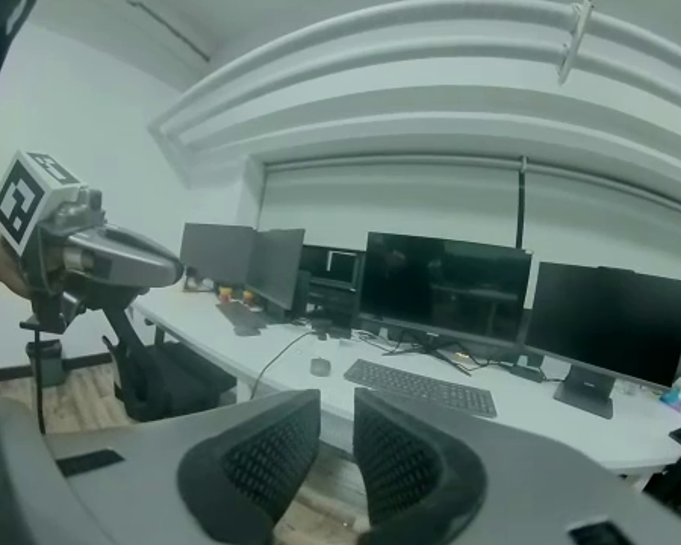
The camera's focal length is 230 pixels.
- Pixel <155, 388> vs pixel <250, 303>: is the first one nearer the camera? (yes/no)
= yes
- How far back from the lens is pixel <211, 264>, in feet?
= 4.6
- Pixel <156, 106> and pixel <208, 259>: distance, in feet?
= 5.2
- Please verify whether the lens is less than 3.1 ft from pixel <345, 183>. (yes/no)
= no
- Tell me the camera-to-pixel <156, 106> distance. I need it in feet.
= 4.7
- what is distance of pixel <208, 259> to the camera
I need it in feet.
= 4.6
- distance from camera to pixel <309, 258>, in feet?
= 5.4
